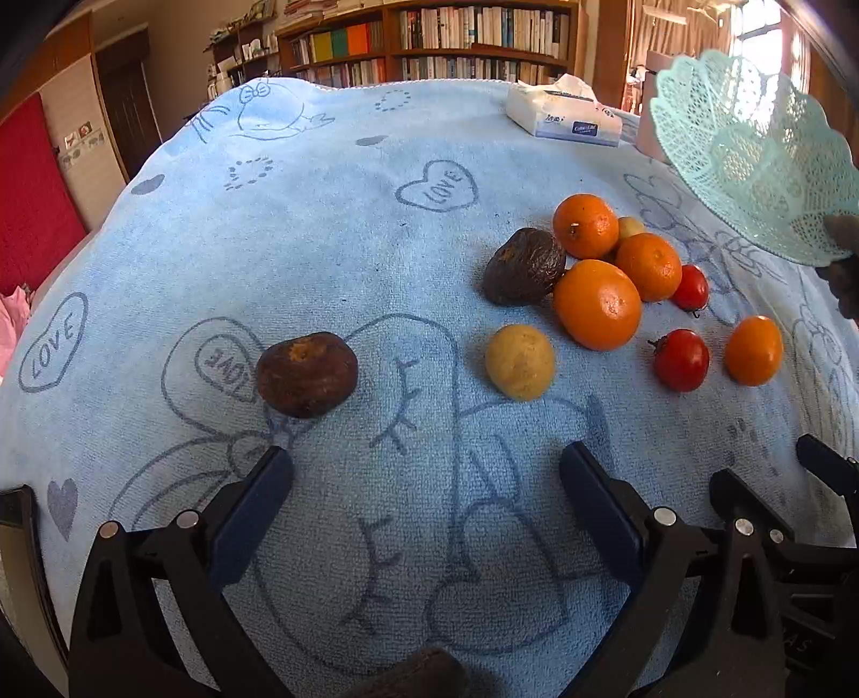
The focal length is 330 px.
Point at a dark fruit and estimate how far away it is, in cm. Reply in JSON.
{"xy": [526, 267], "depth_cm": 13.4}
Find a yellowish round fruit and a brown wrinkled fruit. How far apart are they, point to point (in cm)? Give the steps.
Yellowish round fruit: pixel (520, 357), depth: about 10.7 cm
Brown wrinkled fruit: pixel (305, 376), depth: about 10.4 cm
Gap across the image: about 7.1 cm
Depth gap = 10.7 - 10.4 = 0.3 cm
Distance = sqrt(gap across the image^2 + depth gap^2) = sqrt(7.1^2 + 0.3^2) = 7.1 cm
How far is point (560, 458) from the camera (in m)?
0.10
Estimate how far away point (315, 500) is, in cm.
9.8
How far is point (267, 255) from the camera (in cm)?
17.7
